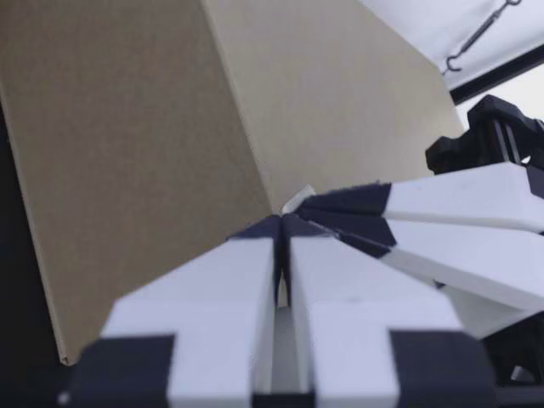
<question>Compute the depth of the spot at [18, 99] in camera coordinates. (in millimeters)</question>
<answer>approximately 245 millimeters</answer>
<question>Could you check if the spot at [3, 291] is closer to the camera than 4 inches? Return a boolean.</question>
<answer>false</answer>
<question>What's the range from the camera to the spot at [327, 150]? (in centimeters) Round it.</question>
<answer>approximately 23 centimeters</answer>
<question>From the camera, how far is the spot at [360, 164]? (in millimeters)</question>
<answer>approximately 256 millimeters</answer>
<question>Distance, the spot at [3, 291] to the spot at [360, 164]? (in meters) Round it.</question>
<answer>approximately 0.16 meters</answer>
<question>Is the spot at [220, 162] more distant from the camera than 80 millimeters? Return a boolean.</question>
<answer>true</answer>
